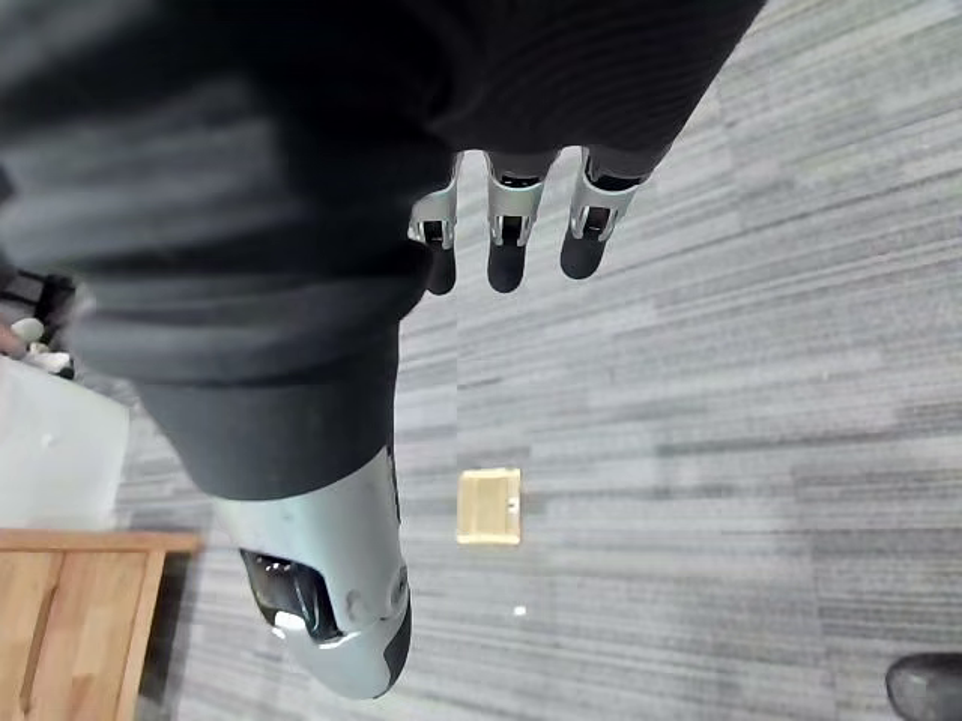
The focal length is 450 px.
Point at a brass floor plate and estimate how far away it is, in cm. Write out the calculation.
Position in the image: (489, 506)
Edge pixels: (489, 469), (489, 544)
Size in the image = 544 - 469 = 75 px
Real size ≈ 11.3 cm
Distance = focal length * real size / size in the image = 450 * 11.3 / 75 = 67.8 cm
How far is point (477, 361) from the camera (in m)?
0.808
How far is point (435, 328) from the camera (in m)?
0.889
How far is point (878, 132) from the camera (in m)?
0.563
